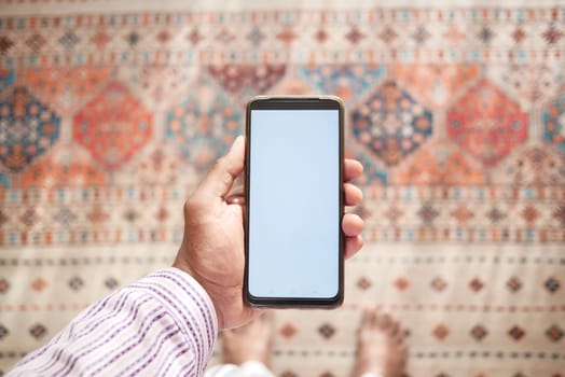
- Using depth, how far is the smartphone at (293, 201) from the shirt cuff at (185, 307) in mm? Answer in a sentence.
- My estimate is 124 mm.
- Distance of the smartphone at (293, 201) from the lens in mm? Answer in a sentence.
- The camera is 563 mm from the smartphone at (293, 201).
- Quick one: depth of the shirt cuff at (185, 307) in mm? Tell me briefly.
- 506 mm or so.
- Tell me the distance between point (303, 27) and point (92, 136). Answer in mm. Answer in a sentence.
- It comes to 264 mm.
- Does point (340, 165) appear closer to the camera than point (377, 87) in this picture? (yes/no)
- Yes.
